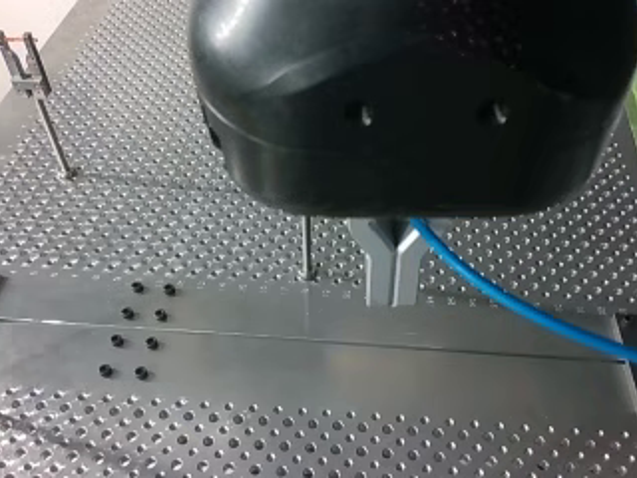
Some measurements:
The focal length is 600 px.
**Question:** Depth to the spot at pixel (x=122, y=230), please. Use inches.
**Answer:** 25.0 inches

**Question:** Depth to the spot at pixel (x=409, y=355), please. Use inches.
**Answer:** 20.7 inches

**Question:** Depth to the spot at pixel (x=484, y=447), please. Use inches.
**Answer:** 18.3 inches

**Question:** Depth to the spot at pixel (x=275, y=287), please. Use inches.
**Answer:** 22.9 inches

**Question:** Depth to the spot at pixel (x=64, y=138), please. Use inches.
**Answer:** 29.1 inches

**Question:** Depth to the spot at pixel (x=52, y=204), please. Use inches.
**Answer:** 26.1 inches

